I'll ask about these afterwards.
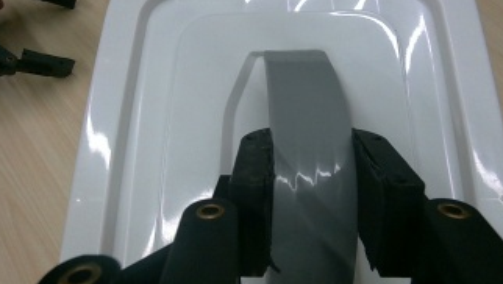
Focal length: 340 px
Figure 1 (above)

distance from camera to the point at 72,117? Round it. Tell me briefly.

It's 33 centimetres away.

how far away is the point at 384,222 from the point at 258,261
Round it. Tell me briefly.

Straight line: 3 centimetres.

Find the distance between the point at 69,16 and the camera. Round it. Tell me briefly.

Close to 37 centimetres.

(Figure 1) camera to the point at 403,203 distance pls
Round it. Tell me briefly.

Looks like 7 centimetres.

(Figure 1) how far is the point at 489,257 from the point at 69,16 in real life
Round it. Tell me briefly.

About 41 centimetres.

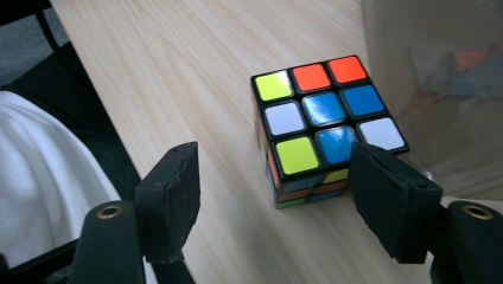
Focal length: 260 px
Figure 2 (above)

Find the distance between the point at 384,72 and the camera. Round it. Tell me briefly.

That's 19 centimetres.

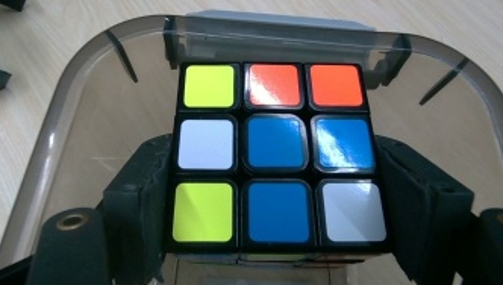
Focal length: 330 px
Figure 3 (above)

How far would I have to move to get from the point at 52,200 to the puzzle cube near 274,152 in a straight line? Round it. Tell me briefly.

7 centimetres

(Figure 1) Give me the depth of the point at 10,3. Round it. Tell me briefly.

Somewhere near 38 centimetres.

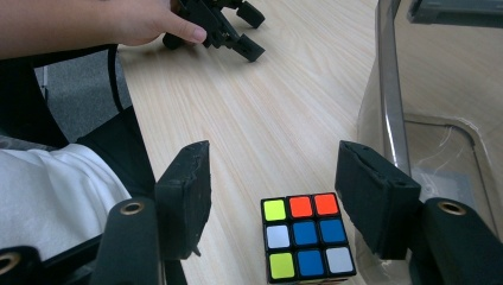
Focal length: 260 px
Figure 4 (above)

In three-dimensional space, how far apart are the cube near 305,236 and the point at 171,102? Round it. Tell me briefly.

About 24 centimetres, straight-line.

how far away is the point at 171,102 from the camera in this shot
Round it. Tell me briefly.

33 centimetres, roughly.

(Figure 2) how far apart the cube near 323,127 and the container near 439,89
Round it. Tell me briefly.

approx 13 centimetres

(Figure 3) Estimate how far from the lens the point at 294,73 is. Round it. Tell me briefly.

Depth: 10 centimetres.

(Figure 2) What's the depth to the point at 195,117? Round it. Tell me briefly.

It's 19 centimetres away.

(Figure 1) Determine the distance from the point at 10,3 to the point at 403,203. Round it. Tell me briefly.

About 45 centimetres, straight-line.

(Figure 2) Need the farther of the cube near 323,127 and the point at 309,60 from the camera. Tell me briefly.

Looks like the point at 309,60.

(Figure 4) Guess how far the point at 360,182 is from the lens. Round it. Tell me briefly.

Looks like 8 centimetres.

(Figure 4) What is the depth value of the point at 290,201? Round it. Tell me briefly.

Looks like 19 centimetres.

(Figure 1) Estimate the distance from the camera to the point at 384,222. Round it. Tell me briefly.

7 centimetres from the camera.

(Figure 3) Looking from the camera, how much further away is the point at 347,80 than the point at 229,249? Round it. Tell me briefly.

Approximately 2 centimetres.

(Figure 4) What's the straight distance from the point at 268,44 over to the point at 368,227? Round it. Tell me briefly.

Roughly 35 centimetres in a straight line.

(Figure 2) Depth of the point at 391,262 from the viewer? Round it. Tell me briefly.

Roughly 14 centimetres from the viewpoint.

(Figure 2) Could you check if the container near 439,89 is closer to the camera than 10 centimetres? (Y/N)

N

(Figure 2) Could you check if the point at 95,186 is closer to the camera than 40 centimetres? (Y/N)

Y

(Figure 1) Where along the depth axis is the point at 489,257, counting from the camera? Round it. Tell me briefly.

Estimated at 5 centimetres.

